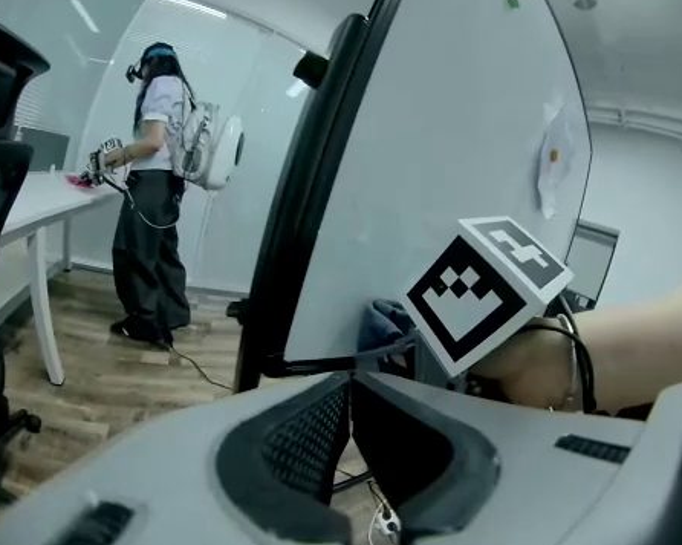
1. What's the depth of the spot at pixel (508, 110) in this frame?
It's 27.1 cm away.
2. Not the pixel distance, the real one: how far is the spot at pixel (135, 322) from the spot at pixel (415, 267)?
The distance is about 153.4 cm.
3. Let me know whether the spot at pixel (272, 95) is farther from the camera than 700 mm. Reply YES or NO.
YES.
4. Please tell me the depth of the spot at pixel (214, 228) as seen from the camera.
Depth: 181.6 cm.
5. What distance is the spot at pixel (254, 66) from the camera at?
The camera is 150.9 cm from the spot at pixel (254, 66).
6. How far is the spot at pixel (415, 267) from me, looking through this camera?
The depth is 27.4 cm.
